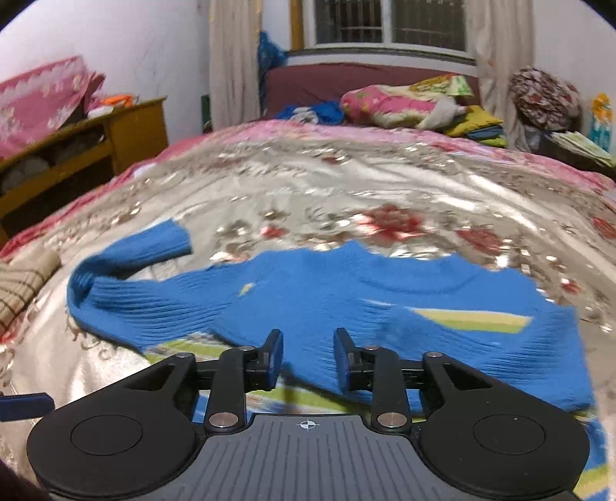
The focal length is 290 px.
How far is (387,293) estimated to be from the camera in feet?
0.82

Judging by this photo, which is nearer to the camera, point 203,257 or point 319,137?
point 203,257

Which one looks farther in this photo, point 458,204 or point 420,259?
point 458,204

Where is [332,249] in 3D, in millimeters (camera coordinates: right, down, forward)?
(24, -18, 303)

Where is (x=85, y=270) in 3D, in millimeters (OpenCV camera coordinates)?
(-243, 4, 244)

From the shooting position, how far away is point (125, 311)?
220 millimetres

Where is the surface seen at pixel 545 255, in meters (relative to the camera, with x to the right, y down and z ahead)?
(0.337, -0.015, 0.308)

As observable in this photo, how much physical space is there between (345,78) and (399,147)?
4.580ft

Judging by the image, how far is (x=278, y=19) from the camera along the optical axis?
5.446 ft

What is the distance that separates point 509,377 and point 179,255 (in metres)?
0.34

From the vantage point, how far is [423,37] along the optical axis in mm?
1524

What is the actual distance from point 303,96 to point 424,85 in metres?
0.87

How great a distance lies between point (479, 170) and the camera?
557 millimetres

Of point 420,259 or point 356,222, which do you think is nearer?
point 420,259

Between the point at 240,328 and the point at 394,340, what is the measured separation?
11.5 cm

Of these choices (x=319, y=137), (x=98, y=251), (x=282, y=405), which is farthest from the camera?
(x=319, y=137)

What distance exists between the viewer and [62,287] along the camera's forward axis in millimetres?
272

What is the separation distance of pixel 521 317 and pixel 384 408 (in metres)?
0.23

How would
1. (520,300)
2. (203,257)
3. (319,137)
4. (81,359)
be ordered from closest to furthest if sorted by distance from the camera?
1. (81,359)
2. (520,300)
3. (203,257)
4. (319,137)

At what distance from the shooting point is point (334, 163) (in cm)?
58.3

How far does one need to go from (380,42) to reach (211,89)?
4.474ft

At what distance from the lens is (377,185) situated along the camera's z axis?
0.48m

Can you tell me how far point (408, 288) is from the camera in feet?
0.84
